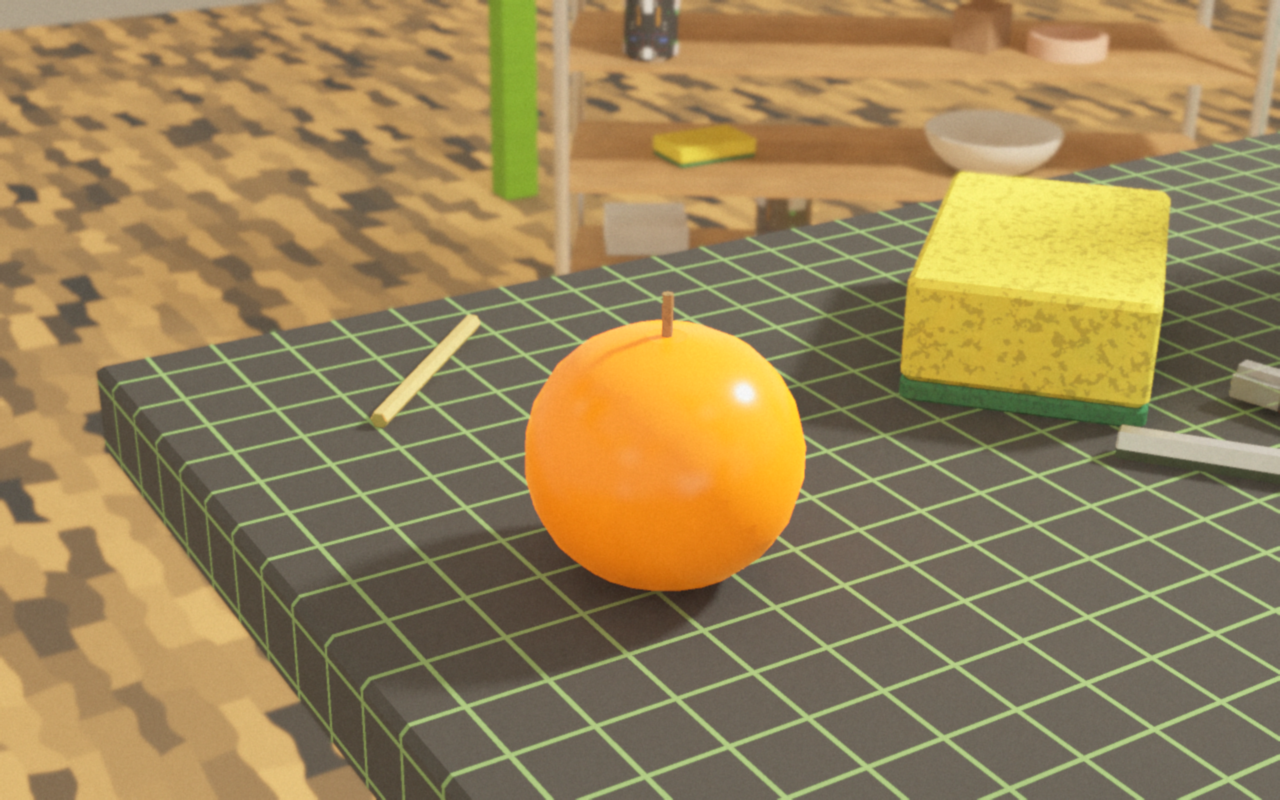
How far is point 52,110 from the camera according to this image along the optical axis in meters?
4.021

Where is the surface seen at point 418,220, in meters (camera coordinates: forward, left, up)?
(3.379, 0.412, 0.334)

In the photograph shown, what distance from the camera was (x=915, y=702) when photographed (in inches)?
15.13

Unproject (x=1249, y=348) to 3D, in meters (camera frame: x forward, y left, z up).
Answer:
(0.563, -0.189, 0.016)

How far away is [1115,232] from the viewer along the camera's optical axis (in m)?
0.548

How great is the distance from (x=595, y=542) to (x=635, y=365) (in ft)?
0.132

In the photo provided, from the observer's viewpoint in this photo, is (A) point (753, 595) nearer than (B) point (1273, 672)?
No

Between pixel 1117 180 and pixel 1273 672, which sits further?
pixel 1117 180

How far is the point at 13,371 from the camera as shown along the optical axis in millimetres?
2726

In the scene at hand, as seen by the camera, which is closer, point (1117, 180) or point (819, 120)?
point (1117, 180)

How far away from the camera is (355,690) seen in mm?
393

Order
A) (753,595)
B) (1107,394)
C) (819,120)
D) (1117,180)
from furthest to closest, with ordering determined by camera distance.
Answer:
(819,120)
(1117,180)
(1107,394)
(753,595)

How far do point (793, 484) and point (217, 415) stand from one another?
0.600 ft

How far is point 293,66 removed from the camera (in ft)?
14.440

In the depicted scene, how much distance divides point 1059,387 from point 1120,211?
0.280 feet

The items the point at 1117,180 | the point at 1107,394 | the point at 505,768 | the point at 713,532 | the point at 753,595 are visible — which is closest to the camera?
the point at 505,768

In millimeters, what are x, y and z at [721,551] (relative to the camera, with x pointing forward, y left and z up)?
(401, -18, -33)

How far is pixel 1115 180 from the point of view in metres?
0.718

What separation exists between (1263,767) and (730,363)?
13.9cm

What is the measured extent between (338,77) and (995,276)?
3955 mm

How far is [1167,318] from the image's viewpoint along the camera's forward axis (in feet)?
1.919

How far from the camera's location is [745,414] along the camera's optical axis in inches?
15.63

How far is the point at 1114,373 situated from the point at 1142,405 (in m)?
0.014
